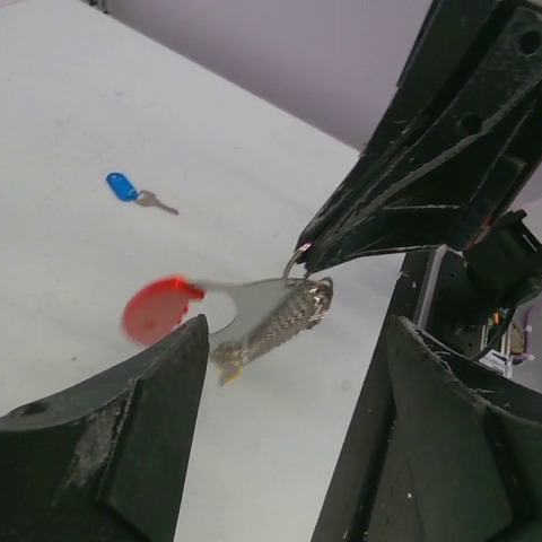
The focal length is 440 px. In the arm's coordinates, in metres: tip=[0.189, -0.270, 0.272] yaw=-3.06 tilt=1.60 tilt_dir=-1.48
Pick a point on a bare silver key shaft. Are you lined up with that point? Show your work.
Bare silver key shaft: at (147, 198)
Where the gripper would land if it went straight down: (193, 511)
Gap right in the image ≈ -0.107 m
Gap up in the image ≈ 0.325 m
Image right, in the arm's axes = (cos(yaw), sin(yaw)) = (cos(-3.06), sin(-3.06)) = (-0.997, -0.082)
Image up, in the arm's axes = (-sin(yaw), cos(yaw)) = (0.082, -0.997)
Move = gap right × image right + gap up × image up = -0.107 × (-0.997, -0.082) + 0.325 × (0.082, -0.997) = (0.133, -0.315) m
Goal = tip + move = (0.189, -0.270) + (0.133, -0.315) = (0.322, -0.585) m
Distance to move = √(0.133² + (-0.315)²) = 0.342 m
Lined up (within 0.02 m)? 0.342 ≥ 0.02, so no
